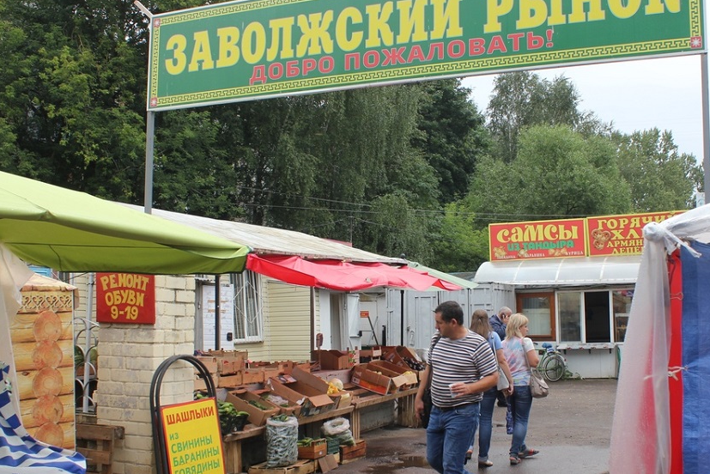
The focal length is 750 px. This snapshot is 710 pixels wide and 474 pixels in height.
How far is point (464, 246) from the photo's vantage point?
33562 millimetres

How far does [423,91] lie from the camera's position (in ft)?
93.7

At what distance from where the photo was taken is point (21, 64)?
63.3 feet

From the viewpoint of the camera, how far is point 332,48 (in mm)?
7126

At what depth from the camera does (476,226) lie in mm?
37335

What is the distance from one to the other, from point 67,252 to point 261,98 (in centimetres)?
316

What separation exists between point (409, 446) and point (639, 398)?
7.39 m

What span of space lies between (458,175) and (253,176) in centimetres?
1753

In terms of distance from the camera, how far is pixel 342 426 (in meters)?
9.15

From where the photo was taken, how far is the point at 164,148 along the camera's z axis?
69.9ft

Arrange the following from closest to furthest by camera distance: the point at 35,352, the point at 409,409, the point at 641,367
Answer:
1. the point at 641,367
2. the point at 35,352
3. the point at 409,409

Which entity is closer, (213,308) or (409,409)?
(409,409)

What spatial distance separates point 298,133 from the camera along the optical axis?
23.9m

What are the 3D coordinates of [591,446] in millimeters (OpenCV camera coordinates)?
(3260, 2875, 9991)

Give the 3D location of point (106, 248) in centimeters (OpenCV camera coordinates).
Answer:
(-150, 7, 466)

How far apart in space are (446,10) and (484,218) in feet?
100

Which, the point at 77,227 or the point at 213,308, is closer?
the point at 77,227

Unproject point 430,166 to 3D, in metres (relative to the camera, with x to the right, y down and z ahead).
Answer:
(3.74, -3.47, 36.93)

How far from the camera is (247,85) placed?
7.51 m

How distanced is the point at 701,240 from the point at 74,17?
68.8 feet

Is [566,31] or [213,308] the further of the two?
[213,308]

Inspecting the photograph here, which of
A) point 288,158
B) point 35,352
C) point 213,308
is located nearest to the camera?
point 35,352

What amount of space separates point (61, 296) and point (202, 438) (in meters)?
1.65
